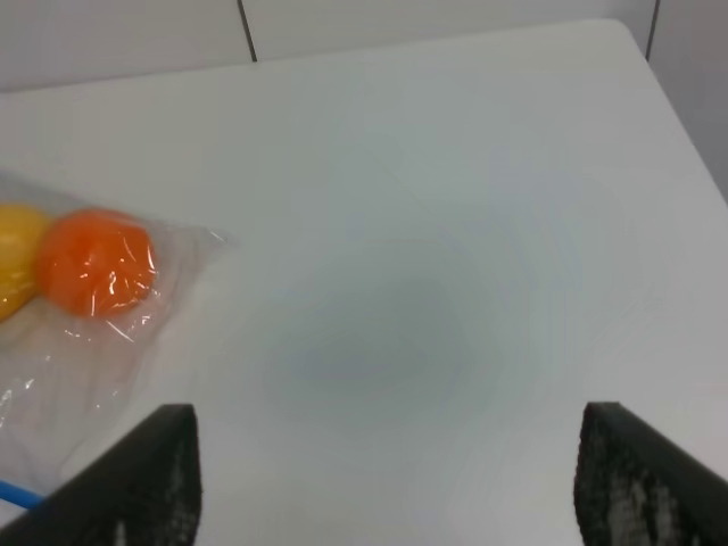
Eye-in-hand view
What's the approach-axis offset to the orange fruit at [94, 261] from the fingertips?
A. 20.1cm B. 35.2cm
B
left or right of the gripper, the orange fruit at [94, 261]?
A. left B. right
A
